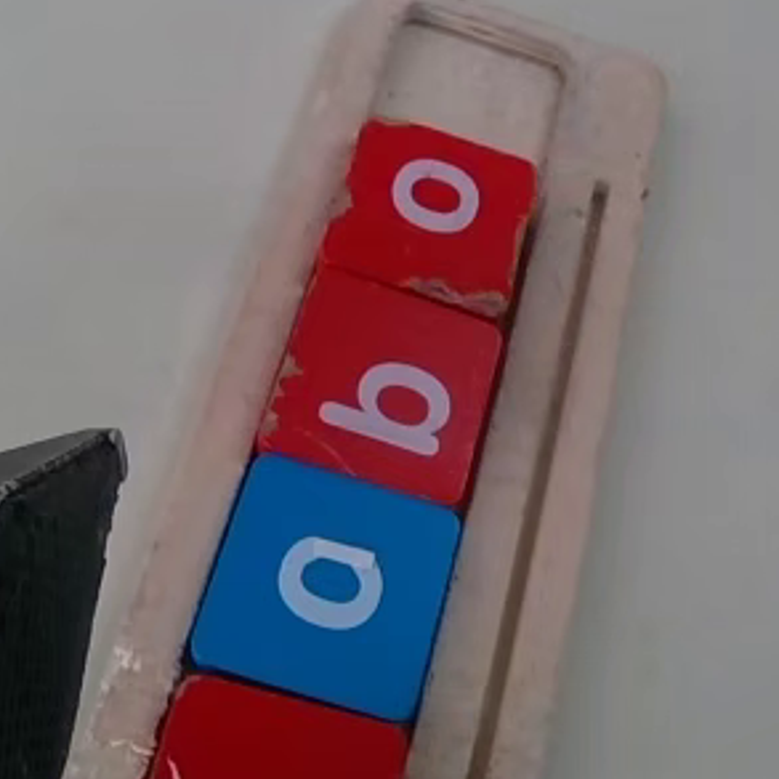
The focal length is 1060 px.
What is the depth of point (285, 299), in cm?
16.4
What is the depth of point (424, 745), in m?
0.140
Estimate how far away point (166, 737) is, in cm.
12.9
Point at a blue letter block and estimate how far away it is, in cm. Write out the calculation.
Pixel: (325, 594)
Endpoints: (219, 556), (440, 618)
Size in the image = √((440 - 219)² + (618 - 556)²) = 230 px
Physical size ≈ 3.1 cm
Distance from the camera = focal length × physical size / size in the image = 1060 × 3.1 / 230 = 14.3 cm
